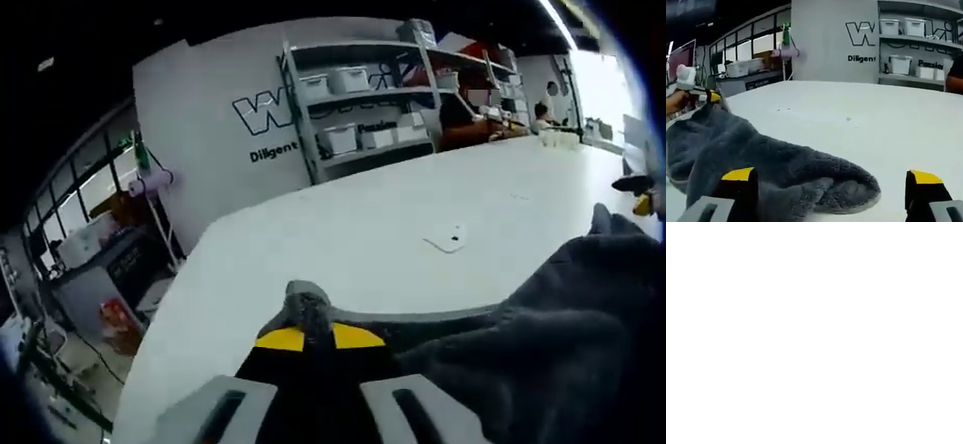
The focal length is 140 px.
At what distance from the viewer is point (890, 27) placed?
1.502 metres

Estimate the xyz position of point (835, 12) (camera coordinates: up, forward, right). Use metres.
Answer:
(1.843, 2.195, 0.347)

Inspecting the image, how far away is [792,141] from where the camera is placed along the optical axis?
0.954 feet

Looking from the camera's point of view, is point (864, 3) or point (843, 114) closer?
point (843, 114)

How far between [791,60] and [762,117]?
2.621 metres

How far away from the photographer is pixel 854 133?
0.305 m

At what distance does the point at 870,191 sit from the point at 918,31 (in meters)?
1.990

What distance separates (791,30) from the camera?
2579 millimetres

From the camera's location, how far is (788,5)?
9.600 ft

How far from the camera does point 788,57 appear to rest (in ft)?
7.782

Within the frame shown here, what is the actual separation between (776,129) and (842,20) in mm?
2599

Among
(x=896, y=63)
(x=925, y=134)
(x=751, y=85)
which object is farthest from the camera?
(x=751, y=85)

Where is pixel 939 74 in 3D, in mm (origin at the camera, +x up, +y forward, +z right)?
(496, 1359, 1702)

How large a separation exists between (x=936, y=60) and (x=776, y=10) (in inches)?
156.53

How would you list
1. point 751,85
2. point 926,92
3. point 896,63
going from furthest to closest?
point 751,85 → point 896,63 → point 926,92

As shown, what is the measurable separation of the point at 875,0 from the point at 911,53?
1.125m

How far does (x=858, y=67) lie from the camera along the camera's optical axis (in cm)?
241.8

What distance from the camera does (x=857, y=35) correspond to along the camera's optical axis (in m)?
2.219

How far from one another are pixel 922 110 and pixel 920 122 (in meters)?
0.108

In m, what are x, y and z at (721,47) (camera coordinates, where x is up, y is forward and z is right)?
(2.620, 4.794, -4.137)

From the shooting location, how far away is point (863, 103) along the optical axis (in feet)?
1.641

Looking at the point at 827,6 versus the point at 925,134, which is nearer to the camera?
the point at 925,134

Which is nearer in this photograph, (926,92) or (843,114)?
(843,114)
